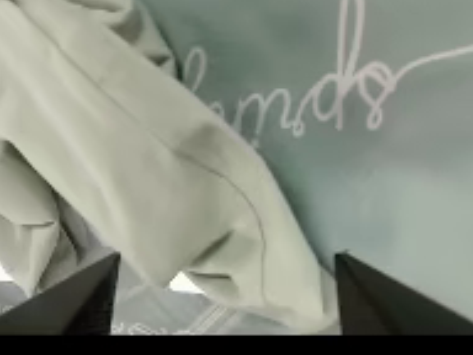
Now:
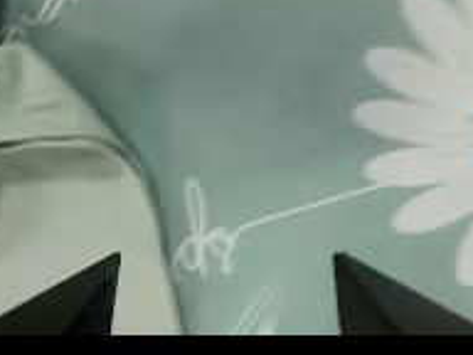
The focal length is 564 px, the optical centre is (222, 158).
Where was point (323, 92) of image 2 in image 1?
out of view
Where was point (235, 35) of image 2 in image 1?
out of view
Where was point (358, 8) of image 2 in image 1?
out of view
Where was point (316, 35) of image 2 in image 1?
out of view
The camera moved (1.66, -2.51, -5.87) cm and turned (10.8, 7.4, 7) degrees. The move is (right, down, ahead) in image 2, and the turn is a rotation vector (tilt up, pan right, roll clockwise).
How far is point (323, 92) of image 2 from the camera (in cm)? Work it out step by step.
Same point in image 1: out of view, so can't triangulate
Depth by eye: about 22.0 cm
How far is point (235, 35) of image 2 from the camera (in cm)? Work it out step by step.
Same point in image 1: out of view, so can't triangulate
Depth by eye: about 22.9 cm
